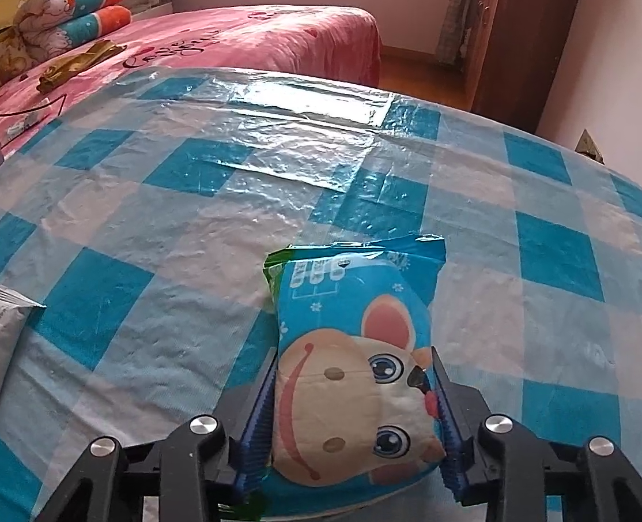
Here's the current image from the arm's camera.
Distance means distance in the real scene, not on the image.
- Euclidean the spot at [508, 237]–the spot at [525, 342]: 7 centimetres
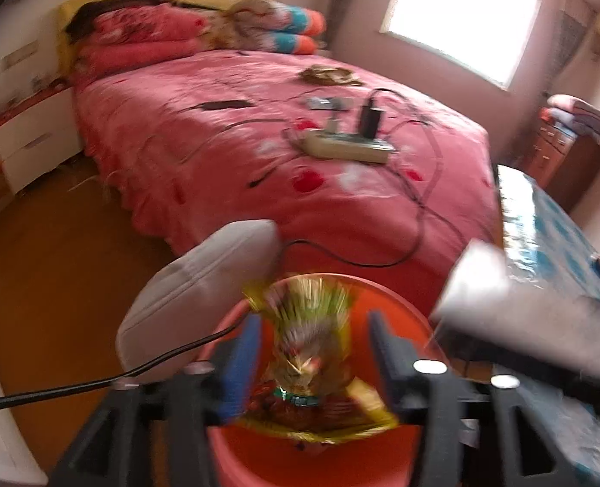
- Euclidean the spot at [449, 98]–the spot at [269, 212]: 264 centimetres
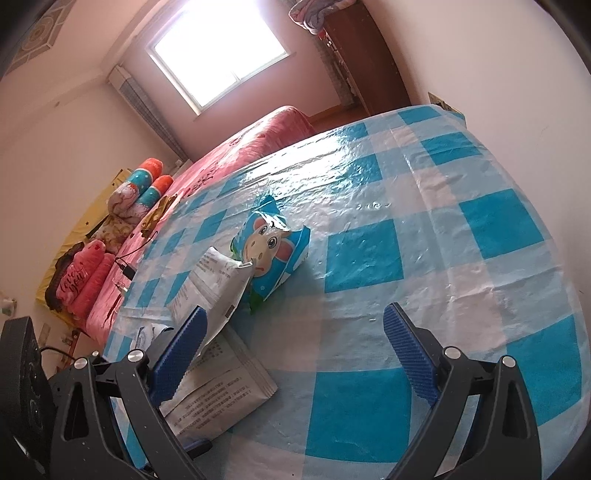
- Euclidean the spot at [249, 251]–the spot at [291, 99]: 256 centimetres
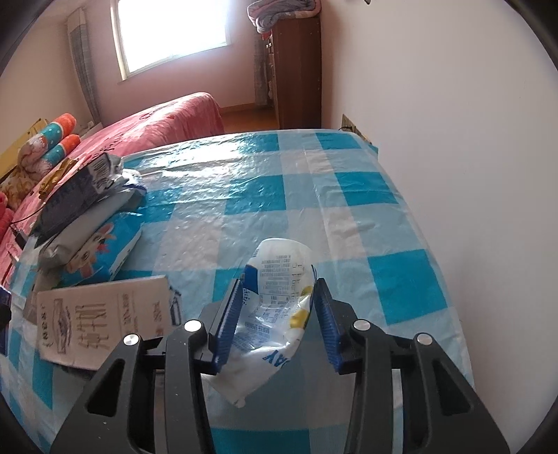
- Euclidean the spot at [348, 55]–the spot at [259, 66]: 157 centimetres
